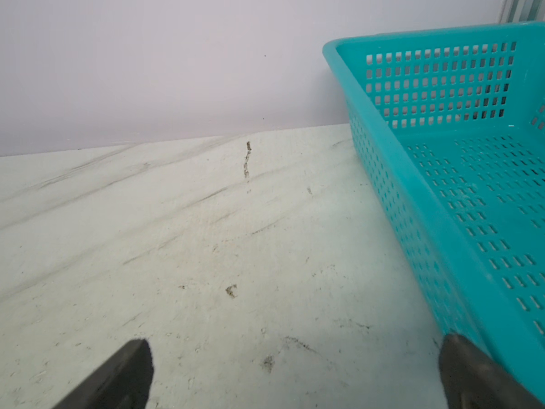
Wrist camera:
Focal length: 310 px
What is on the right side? It is a teal plastic basket.
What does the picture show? It shows an empty plastic basket with slotted holes on a worn, marble-patterned surface beside a pale wall.
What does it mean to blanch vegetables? Boil briefly, then cool in ice water
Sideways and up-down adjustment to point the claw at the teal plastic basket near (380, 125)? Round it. right by 5 centimetres, then up by 3 centimetres
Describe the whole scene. A white surface with grey marble-like veins and dark scuff marks fills most of the view, with a plain pale wall behind it. A teal perforated basket stands on the right, partly cut off by the edge of the picture. Two dark gripper tips poke in at the bottom.
